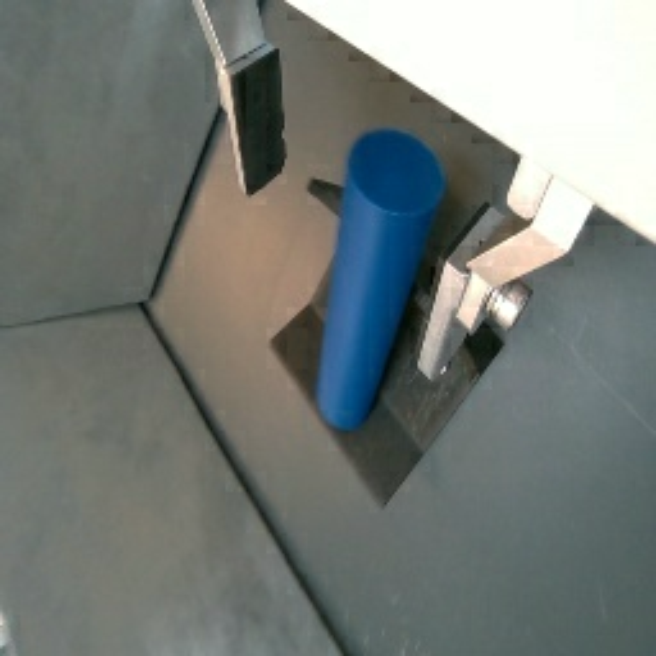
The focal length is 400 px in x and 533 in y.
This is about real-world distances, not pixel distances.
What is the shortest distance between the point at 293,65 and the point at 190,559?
0.322 meters

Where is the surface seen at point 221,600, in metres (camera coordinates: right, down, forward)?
(-0.084, 0.174, 0.336)

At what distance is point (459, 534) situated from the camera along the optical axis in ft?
0.895

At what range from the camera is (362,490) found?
12.25 inches

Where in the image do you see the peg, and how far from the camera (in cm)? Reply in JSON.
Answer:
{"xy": [372, 270], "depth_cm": 17.3}

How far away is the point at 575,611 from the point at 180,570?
296 millimetres

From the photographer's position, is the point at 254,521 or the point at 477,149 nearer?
the point at 477,149

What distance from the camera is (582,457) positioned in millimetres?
230

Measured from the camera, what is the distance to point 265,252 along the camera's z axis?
0.342 meters

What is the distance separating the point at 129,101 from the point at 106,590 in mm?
316

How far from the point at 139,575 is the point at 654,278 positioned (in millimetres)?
401

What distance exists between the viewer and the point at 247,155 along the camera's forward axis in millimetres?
156

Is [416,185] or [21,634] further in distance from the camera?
[21,634]

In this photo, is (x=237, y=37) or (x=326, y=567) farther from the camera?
(x=326, y=567)

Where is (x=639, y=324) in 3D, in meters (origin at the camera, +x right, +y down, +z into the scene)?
(0.170, -0.001, 0.211)

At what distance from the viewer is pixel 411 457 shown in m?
0.273

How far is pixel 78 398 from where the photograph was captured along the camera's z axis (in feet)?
1.307

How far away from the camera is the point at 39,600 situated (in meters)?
0.338
